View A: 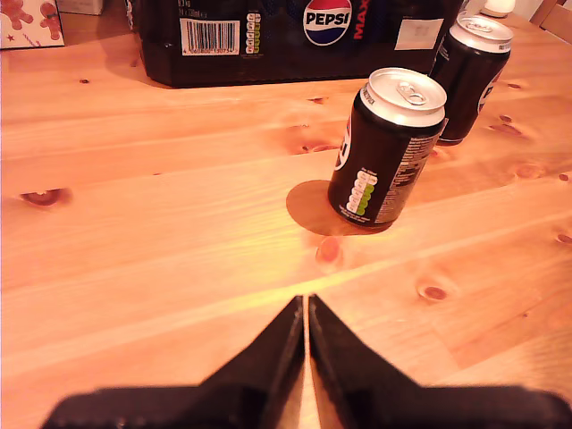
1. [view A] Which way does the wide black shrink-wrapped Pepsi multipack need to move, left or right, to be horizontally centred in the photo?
right
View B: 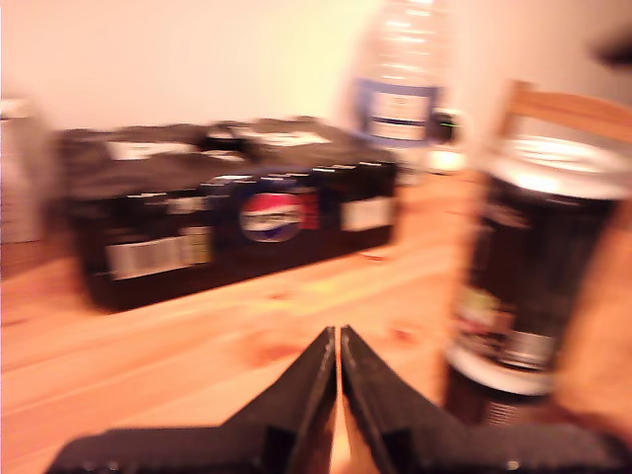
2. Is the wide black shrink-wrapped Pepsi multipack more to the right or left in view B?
left
